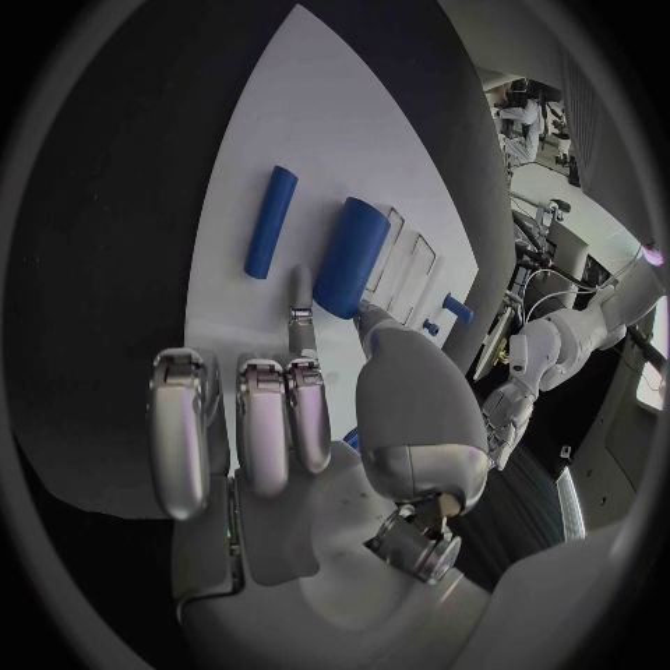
Relative to the rod at x=270, y=219, how far back does the cylinder at x=351, y=256 sit, in centimeters?
2.3 centimeters

Is the spot at x=369, y=249 nearer to the camera than the spot at x=243, y=138, or the other way round?
The spot at x=243, y=138

Along the viewing direction, how far away is the spot at x=274, y=144, in centimeters?
8.2 centimeters

need distance the cylinder at x=351, y=256 to the spot at x=381, y=194
Use centimeters.
5.9 centimeters

Figure out whether the spot at x=377, y=165 or the spot at x=292, y=158 is nearer the camera.
The spot at x=292, y=158

How far away does the spot at x=443, y=145 sit from the point where this was shot, in centimeters?
13.4 centimeters

Is the spot at x=381, y=194 less than 20 centimeters away from where the picture was taken?
Yes

